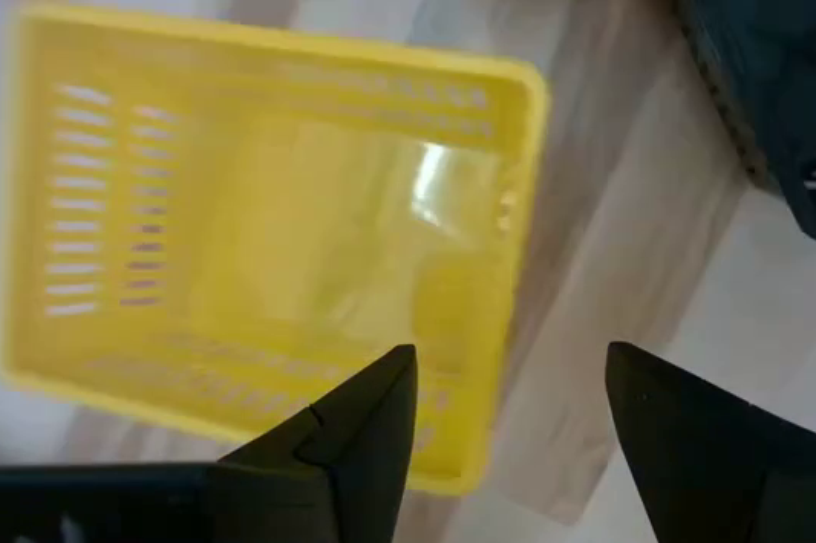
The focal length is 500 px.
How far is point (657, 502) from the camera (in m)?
0.084
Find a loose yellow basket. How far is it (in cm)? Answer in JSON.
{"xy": [270, 251], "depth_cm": 19.6}
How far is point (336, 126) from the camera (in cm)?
18.6
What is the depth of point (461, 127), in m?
0.167
